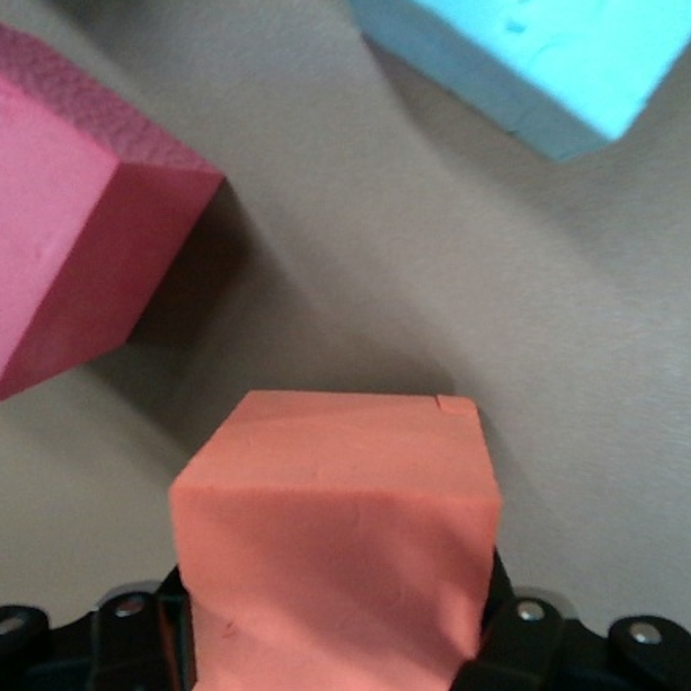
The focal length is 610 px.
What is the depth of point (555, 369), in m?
0.171
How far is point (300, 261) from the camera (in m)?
0.170
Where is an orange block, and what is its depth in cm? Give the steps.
Position in the image: (335, 515)
Edges: (178, 551), (492, 551)
Size in the image = 492 - 178 = 314 px
Real size ~ 6.0 cm
Distance = focal length * real size / size in the image = 610 * 6.0 / 314 = 11.7 cm
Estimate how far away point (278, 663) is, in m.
0.120
